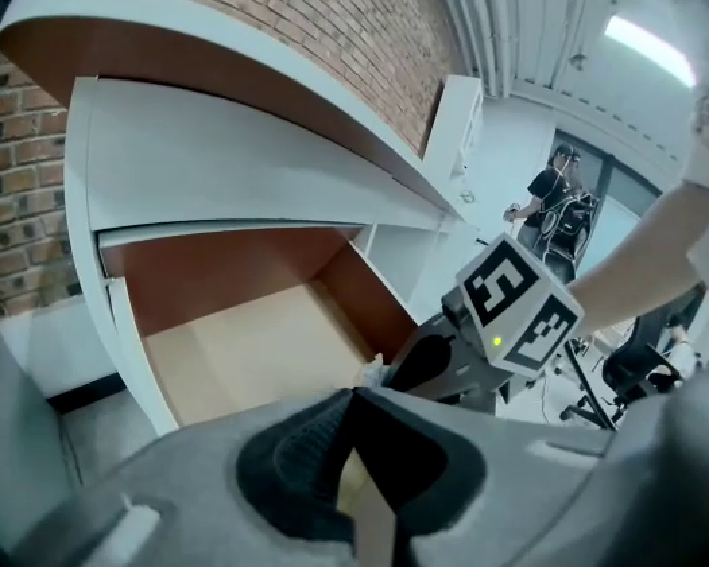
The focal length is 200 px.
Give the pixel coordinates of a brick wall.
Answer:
[6, 218]

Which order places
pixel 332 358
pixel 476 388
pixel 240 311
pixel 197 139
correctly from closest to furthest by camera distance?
pixel 197 139
pixel 476 388
pixel 240 311
pixel 332 358

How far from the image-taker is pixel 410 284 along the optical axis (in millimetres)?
829

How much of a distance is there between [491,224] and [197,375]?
287.1cm

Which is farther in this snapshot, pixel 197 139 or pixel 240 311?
pixel 240 311

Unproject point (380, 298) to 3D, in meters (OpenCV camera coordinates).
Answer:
(0.040, 0.022, 0.304)

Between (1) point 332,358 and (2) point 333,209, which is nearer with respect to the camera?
(2) point 333,209

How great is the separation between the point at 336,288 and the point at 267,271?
138mm

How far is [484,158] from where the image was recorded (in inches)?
81.04

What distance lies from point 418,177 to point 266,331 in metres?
0.269

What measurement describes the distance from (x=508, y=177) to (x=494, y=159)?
0.931ft

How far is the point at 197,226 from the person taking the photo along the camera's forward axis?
117 millimetres

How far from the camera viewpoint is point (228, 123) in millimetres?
93

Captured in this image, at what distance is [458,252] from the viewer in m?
1.518

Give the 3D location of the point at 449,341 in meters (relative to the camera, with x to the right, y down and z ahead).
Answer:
(0.097, 0.059, 0.191)

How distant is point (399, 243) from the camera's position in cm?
73.4

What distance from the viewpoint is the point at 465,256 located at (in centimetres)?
152.3

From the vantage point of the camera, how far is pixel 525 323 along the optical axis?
93mm
